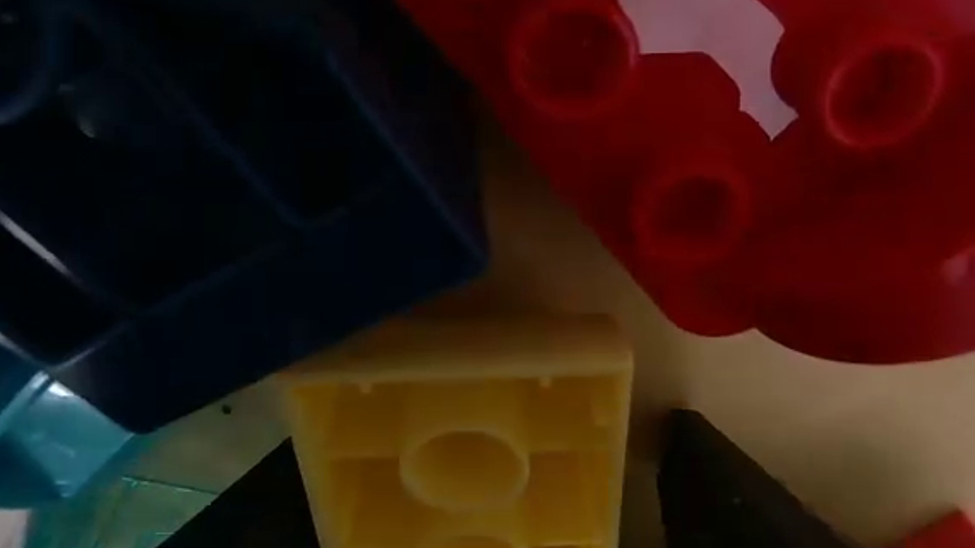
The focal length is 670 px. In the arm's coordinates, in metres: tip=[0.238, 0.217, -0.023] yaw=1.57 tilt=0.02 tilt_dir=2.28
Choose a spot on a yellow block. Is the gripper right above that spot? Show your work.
Yellow block: pixel (460, 444)
Where the gripper would land: (503, 452)
Gap right in the picture ≈ -0.005 m
Gap up in the picture ≈ 0.017 m
Picture right, in the arm's axes = (cos(yaw), sin(yaw)) = (cos(1.57), sin(1.57)) = (0.001, 1.000)
Picture up, in the arm's axes = (-sin(yaw), cos(yaw)) = (-1.000, 0.001)
Move = gap right * picture right + gap up * picture up = -0.005 * (0.001, 1.000) + 0.017 * (-1.000, 0.001) = (-0.017, -0.005) m
New position = tip + move = (0.238, 0.217) + (-0.017, -0.005) = (0.221, 0.212) m
Distance to move = sqrt((-0.017)^2 + (-0.005)^2) = 0.018 m
Lined up (within 0.02 m)? 0.018 < 0.02, so yes
